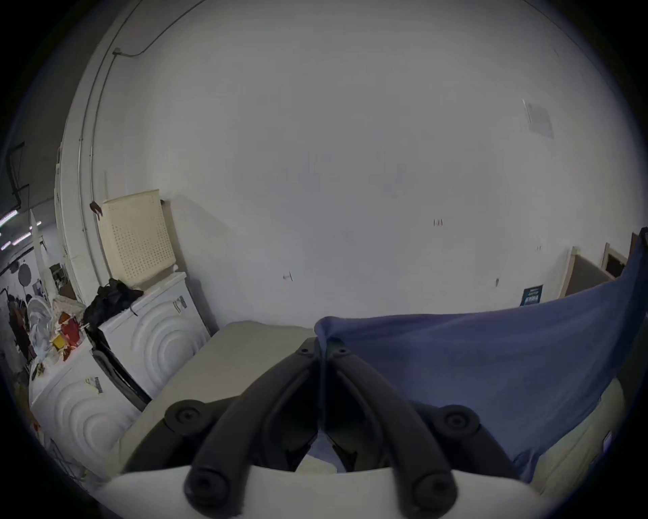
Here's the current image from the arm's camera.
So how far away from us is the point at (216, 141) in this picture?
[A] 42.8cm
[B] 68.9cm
B

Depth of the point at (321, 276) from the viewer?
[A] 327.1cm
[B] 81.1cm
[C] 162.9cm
B

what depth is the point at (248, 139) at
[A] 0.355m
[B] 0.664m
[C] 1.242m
B

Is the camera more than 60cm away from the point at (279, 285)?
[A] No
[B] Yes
B

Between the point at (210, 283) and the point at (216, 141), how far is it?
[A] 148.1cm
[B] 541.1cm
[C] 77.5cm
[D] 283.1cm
C

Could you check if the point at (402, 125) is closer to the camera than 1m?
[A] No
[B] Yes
B

